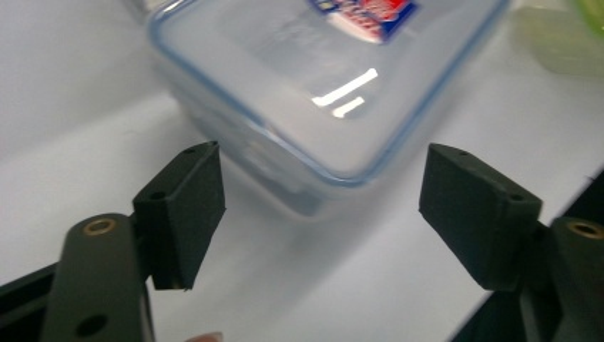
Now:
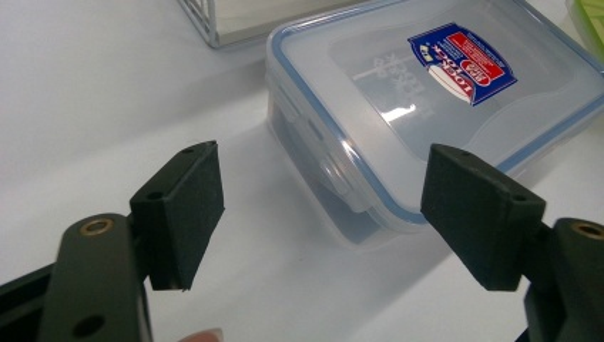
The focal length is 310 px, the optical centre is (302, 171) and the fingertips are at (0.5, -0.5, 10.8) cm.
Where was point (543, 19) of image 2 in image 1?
out of view
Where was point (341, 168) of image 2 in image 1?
[266, 154]
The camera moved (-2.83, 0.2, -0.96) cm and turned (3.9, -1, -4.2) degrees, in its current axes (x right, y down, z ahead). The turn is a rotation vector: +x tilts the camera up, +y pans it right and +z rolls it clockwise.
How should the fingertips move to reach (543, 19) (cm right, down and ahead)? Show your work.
Match in image 1: out of view, so can't triangulate
Depth ≈ 21.1 cm
Right of the camera ≈ 16.6 cm
Down from the camera ≈ -10.5 cm
From the fingertips = (right, down, depth) - fingertips = (16.6, -10.5, 21.1) - (0.5, -0.5, 10.8) = (16.1, -10.0, 10.3) cm
If I closed now, would that point be between the fingertips? no
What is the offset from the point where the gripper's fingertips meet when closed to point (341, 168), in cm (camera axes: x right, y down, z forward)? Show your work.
Match in image 1: (266, 154)
Lens distortion: small
With the camera's turn undone = (266, 154) rotated by (-3.9, 1, 4.2) degrees = (272, 173)
Parallax in x = 272 - 341 = -69 px
Pixels from centre = 272 - 302 = -30 px
Depth = (focal length * move right - pixels from centre * move ahead) / parallax = (310 * (-2.83) - (-30) * (-0.96)) / (-69) = (-877.3 - 28.8) / (-69) = -906.1 / (-69) = 13.1 cm
Right of the camera = (x - centre x) * depth / focal length = (341 - 302) * 13.1 / 310 = 1.6 cm
Down from the camera = (y - centre y) * depth / focal length = (168 - 171) * 13.1 / 310 = -0.1 cm
From the fingertips = (right, down, depth) - fingertips = (1.6, -0.1, 13.1) - (0.5, -0.5, 10.8) = (1.1, 0.4, 2.3) cm
If I closed now, would that point be between the fingertips? no
